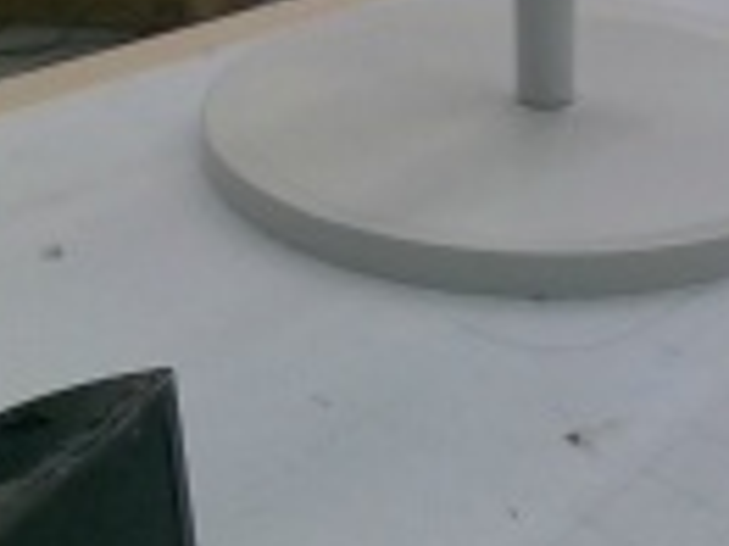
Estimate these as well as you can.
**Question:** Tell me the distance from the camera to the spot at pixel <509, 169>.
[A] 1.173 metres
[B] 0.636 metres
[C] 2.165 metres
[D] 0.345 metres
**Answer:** D

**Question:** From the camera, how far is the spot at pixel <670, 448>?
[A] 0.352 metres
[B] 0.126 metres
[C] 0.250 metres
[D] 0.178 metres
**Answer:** C

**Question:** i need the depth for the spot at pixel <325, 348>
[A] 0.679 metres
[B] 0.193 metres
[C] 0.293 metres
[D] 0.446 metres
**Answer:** C

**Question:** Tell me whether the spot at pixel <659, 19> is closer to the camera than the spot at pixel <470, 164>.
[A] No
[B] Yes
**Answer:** A

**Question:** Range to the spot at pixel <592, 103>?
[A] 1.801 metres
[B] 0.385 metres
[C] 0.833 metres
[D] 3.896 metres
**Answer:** B

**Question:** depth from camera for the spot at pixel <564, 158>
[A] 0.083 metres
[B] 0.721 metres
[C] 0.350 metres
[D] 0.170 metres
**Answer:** C

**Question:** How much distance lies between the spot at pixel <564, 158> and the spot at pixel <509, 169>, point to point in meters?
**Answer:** 0.018 metres

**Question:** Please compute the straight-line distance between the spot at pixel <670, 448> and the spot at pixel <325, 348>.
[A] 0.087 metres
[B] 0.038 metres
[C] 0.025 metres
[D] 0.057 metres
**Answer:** A

